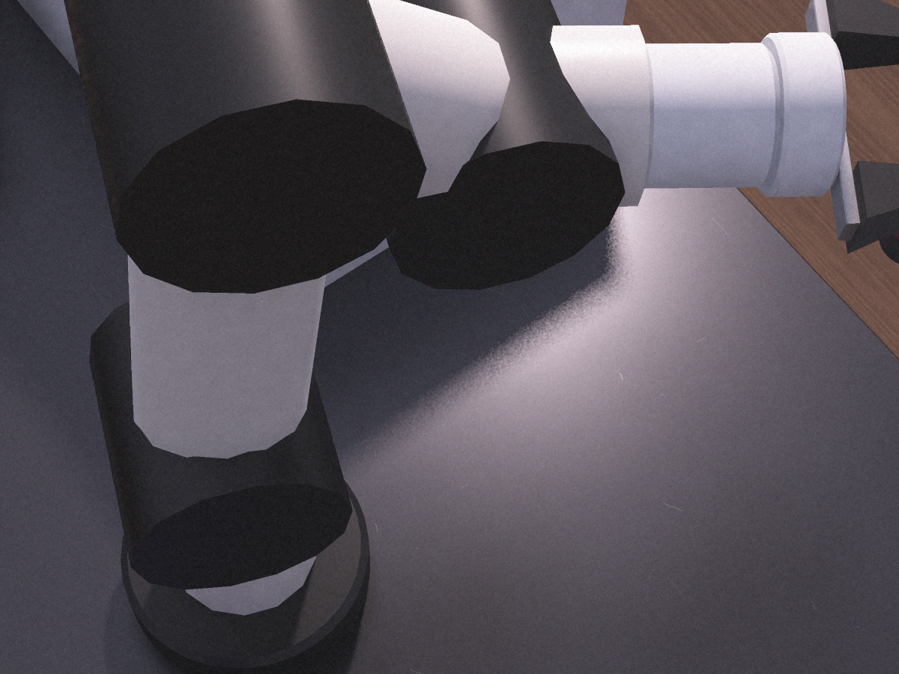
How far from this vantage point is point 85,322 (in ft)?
3.19

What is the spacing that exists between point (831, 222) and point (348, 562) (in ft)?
4.03

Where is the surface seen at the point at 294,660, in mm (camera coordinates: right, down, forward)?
(-80, 168, 843)

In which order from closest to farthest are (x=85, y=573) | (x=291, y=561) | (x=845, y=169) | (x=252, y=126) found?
1. (x=252, y=126)
2. (x=845, y=169)
3. (x=291, y=561)
4. (x=85, y=573)

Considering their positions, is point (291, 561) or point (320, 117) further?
point (291, 561)

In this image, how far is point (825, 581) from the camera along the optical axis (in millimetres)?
896

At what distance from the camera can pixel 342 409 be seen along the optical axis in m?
0.94

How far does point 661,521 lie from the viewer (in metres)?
0.91

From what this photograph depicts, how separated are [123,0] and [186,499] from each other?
24.8 cm

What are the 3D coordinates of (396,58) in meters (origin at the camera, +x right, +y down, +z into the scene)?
(-0.018, -0.096, 0.561)

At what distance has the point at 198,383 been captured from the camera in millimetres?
639

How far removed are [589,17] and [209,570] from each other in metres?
0.41

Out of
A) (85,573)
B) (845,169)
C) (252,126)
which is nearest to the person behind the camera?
(252,126)

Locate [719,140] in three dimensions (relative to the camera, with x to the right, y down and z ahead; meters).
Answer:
(0.111, -0.081, 0.668)

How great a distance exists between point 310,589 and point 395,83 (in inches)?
15.69

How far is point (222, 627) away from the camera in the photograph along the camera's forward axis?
84.1cm

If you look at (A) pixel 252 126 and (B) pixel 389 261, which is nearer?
(A) pixel 252 126

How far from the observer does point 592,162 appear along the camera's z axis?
0.65m

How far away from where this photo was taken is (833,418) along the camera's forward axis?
0.95 metres

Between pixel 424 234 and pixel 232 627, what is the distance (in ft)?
0.94

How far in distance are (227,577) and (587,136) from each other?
10.73 inches

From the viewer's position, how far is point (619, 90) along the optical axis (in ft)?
2.15

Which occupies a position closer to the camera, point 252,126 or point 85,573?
point 252,126
